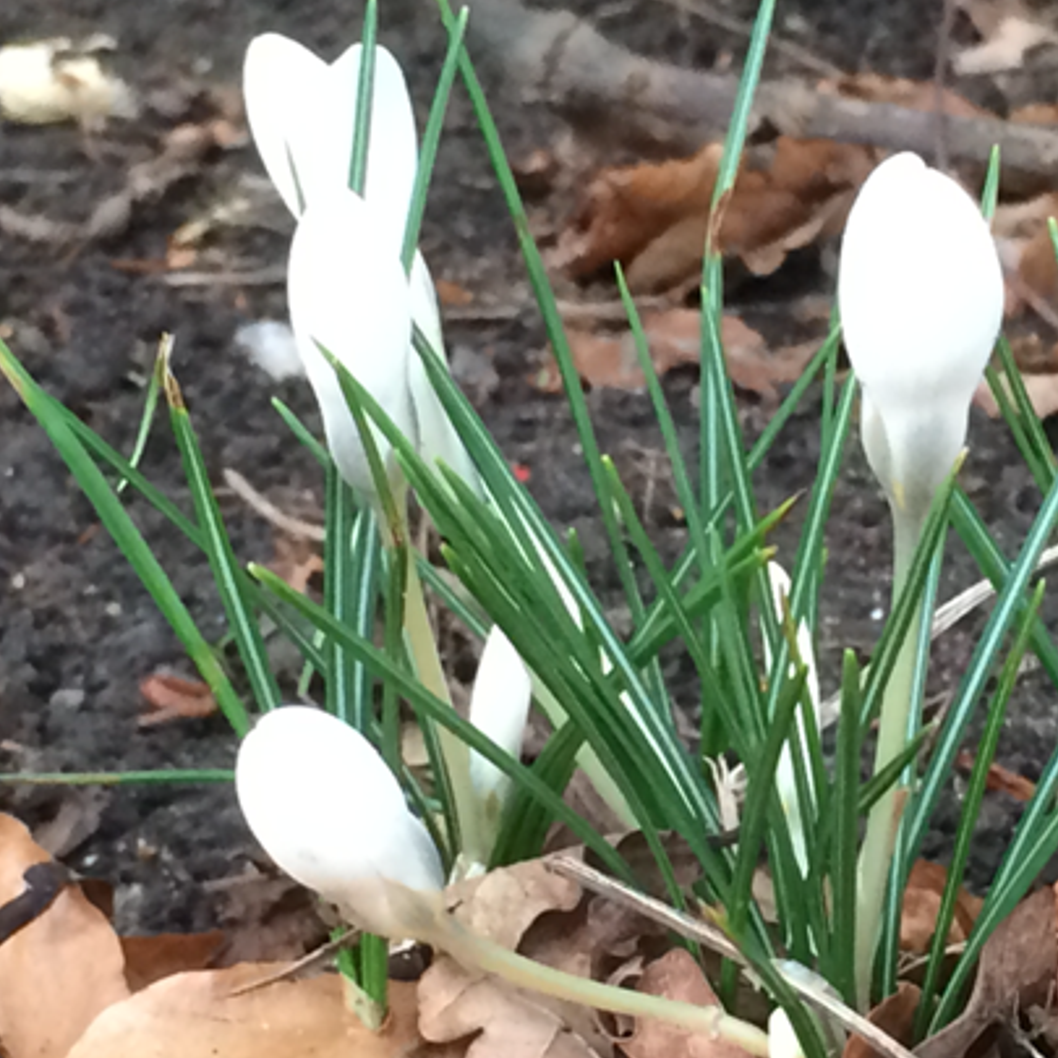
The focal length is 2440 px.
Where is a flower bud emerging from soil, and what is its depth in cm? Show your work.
Position in the image: (918, 322)
Edges: (918, 158), (918, 515)
Apparent size = 515 - 158 = 357 px
True size ≈ 3.8 cm
Depth = focal length × true size / apparent size = 2440 × 3.8 / 357 = 26.0 cm
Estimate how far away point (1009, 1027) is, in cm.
30.4
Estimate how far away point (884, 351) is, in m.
0.262
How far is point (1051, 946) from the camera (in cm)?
31.1
